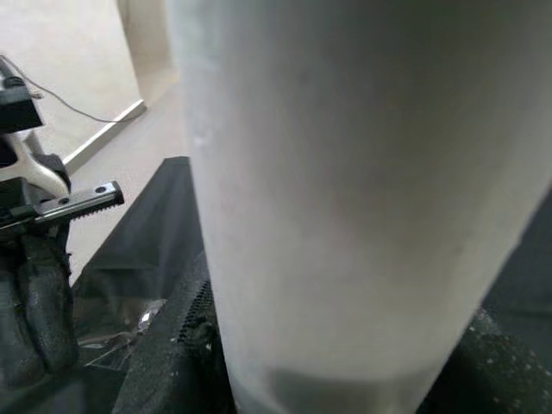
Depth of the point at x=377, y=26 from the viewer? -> 1.3 in
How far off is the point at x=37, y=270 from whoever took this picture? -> 6.6 in
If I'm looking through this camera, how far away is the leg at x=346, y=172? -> 1.6 in
